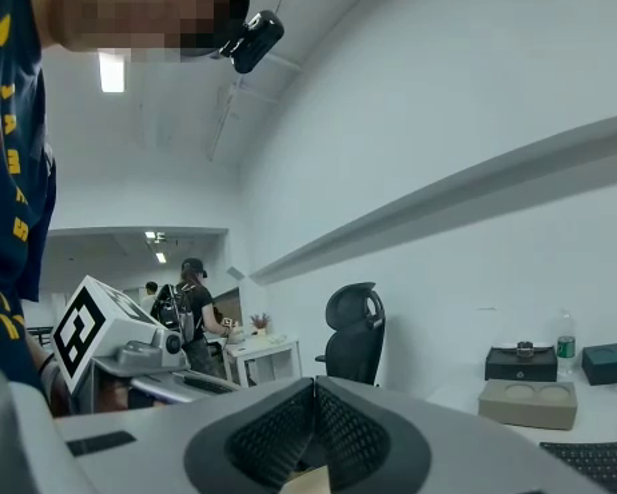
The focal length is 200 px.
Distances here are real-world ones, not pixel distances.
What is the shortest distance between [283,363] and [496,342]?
6.252 ft

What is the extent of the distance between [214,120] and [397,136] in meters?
2.319

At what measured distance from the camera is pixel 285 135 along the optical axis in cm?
171.5

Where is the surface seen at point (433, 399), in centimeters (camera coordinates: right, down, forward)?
(38.3, 45.7, 44.2)

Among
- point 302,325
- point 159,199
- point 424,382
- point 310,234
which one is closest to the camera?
point 424,382

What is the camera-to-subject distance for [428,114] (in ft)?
2.233

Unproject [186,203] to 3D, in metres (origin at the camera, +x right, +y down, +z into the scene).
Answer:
(-1.533, -0.579, 2.369)

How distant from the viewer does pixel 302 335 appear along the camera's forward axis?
1.657m

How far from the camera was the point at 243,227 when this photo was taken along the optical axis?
2684 mm

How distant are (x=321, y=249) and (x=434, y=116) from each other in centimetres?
105.0

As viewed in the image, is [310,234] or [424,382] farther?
[310,234]

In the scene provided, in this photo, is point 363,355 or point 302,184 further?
point 302,184

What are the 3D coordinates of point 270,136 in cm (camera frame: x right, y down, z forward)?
(-39.2, -113.6, 198.6)

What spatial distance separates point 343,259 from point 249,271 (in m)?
1.535

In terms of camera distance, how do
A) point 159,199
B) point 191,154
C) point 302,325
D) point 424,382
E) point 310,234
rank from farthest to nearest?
1. point 191,154
2. point 159,199
3. point 302,325
4. point 310,234
5. point 424,382

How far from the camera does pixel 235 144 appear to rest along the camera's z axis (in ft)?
8.068

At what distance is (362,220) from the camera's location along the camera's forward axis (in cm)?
102.5

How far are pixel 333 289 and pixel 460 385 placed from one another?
0.953 meters

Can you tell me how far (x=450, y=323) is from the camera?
68.7 centimetres

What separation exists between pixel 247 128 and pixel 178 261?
169.52 inches

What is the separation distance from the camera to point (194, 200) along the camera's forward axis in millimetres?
2437

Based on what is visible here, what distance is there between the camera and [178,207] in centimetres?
229.9

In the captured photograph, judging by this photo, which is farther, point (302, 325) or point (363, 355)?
point (302, 325)
